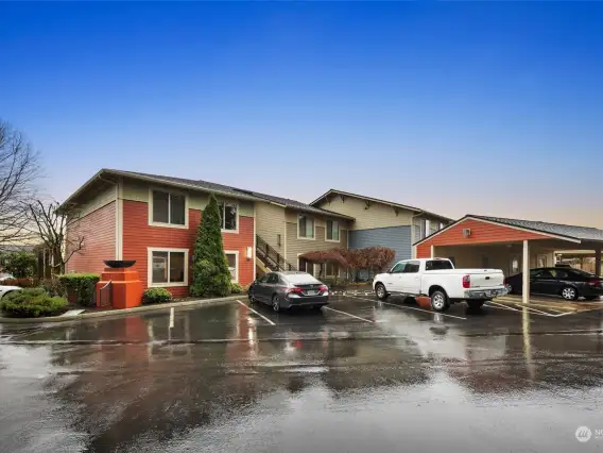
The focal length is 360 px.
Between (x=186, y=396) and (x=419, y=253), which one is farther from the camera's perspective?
(x=419, y=253)

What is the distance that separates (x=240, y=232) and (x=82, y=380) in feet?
52.2

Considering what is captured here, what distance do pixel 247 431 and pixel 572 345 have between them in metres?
8.04

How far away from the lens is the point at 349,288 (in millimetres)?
24163

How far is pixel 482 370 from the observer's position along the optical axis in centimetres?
616

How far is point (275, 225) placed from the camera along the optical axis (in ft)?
83.6

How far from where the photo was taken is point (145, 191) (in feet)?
59.7

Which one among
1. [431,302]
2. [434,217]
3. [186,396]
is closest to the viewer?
[186,396]

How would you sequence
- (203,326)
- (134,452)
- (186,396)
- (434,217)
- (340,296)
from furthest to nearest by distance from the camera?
(434,217) > (340,296) > (203,326) > (186,396) > (134,452)

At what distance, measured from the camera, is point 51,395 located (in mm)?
5358

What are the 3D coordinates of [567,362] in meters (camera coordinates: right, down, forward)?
(5.03, 2.56, 6.66)

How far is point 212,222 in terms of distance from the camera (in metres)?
19.0

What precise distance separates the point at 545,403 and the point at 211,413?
14.1 ft

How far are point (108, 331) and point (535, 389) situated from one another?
10546 millimetres

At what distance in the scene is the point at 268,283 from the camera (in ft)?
48.0

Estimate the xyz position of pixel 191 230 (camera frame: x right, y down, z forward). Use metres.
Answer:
(-5.93, 0.21, 19.76)

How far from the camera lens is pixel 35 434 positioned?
408 cm

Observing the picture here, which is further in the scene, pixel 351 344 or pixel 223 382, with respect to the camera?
pixel 351 344

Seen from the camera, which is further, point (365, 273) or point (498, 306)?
point (365, 273)

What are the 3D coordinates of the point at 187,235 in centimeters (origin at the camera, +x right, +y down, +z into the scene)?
(-610, 49, 1957)

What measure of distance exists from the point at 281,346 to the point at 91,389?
387 centimetres

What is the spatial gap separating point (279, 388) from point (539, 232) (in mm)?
14465

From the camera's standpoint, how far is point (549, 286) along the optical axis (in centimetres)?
1742
